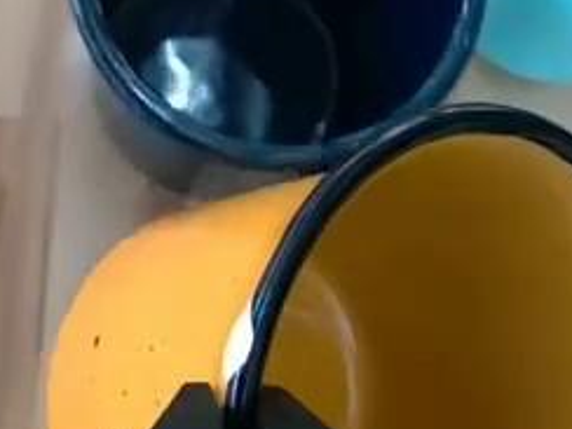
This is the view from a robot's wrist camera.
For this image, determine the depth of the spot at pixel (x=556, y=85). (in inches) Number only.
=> 12.3
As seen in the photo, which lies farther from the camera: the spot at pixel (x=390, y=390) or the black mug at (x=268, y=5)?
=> black mug at (x=268, y=5)
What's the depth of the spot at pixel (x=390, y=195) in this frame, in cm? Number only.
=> 15.1
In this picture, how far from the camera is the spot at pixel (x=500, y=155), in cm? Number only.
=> 13.7
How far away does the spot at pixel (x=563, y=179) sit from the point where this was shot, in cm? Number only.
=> 13.8
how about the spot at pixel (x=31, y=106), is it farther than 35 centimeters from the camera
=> No.
